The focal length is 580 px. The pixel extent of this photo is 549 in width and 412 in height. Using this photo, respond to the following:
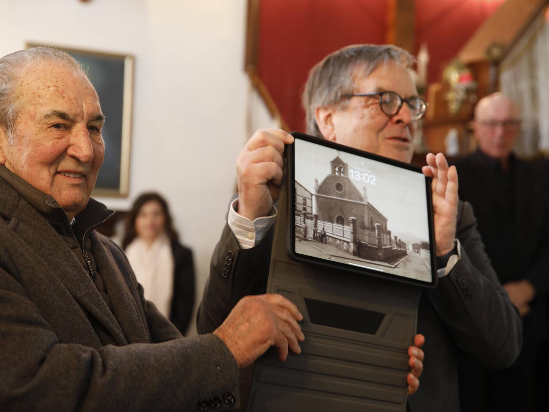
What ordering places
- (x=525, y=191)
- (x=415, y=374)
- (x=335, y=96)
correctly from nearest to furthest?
1. (x=415, y=374)
2. (x=335, y=96)
3. (x=525, y=191)

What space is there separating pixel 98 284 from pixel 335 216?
58 cm

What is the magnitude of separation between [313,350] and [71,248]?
0.59 m

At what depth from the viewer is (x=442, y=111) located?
4.96 metres

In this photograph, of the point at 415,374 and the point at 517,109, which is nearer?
the point at 415,374

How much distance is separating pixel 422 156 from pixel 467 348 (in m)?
2.87

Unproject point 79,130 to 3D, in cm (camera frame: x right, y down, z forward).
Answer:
(-44, -17, 131)

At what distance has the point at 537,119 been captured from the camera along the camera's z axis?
4.59 metres

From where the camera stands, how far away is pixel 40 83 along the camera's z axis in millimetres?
1267

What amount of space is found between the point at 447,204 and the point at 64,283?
96 cm

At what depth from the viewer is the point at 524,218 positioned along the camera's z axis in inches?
125

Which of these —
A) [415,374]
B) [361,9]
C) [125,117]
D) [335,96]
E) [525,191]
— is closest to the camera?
[415,374]

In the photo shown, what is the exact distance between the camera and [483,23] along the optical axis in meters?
5.66

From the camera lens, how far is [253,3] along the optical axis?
4.93 metres

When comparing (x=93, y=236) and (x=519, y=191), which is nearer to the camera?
(x=93, y=236)

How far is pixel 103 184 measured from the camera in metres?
4.46

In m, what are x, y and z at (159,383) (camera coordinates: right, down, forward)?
(-0.21, 0.33, 1.08)

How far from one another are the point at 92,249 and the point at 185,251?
9.53ft

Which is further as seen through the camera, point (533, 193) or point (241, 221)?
point (533, 193)

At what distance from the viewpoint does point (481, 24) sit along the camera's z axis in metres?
5.78

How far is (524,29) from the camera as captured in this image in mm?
4567

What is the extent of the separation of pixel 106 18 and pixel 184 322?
243cm

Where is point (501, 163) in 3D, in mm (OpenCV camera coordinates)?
(1305, -245, 3333)
